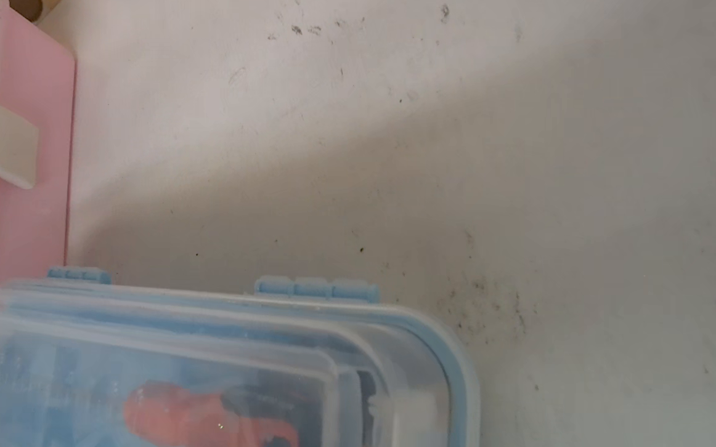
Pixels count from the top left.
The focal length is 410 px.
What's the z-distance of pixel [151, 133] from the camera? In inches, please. In camera coordinates, pixel [151, 133] has a depth of 12 inches.
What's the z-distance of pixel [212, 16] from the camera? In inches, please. In camera coordinates, pixel [212, 16] has a depth of 12 inches.
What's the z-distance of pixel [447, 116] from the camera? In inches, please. In camera coordinates, pixel [447, 116] has a depth of 9 inches.
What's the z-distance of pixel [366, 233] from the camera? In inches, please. In camera coordinates, pixel [366, 233] has a depth of 9 inches.
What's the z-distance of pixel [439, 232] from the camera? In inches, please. In camera coordinates, pixel [439, 232] has a depth of 8 inches.
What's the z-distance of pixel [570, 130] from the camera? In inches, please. In camera coordinates, pixel [570, 130] has a depth of 8 inches.
